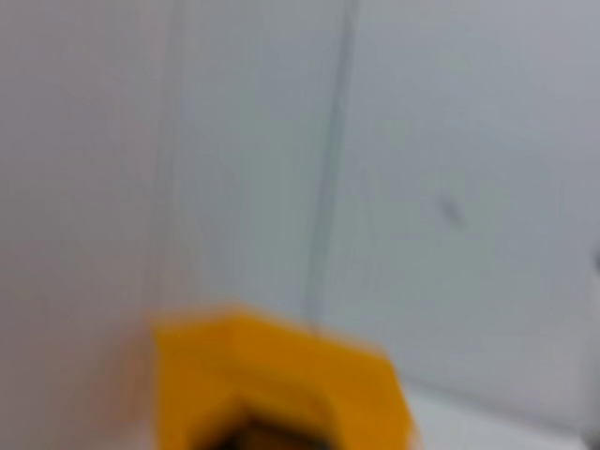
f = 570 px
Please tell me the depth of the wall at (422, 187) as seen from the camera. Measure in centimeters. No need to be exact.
Looking through the camera, the wall at (422, 187) is about 89 centimetres away.
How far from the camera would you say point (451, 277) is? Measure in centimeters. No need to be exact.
From the lens, point (451, 277) is about 86 centimetres away.
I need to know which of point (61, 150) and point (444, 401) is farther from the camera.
Seen from the camera, of point (61, 150) and point (444, 401) the further one is point (444, 401).
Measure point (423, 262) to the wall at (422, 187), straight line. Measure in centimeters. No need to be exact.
Measured point to point, point (423, 262) and the wall at (422, 187) are 12 centimetres apart.
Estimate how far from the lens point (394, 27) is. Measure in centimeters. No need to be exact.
Point (394, 27) appears at a camera distance of 92 centimetres.
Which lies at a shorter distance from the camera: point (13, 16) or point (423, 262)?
Depth-wise, of point (13, 16) and point (423, 262), the nearer is point (13, 16).
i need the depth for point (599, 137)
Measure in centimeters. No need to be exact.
The distance between the lens and point (599, 137) is 79 centimetres.
